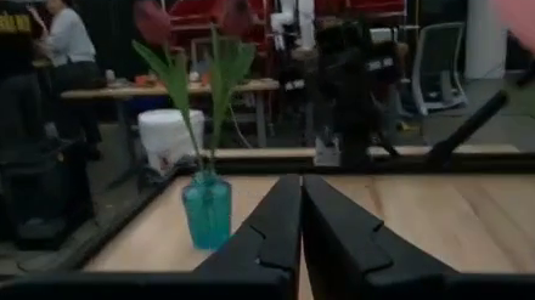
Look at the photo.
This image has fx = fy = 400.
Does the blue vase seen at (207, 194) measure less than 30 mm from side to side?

nope

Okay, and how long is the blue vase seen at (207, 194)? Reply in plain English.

Around 104 mm, longest side.

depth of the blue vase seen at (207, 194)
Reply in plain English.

518 mm, roughly.

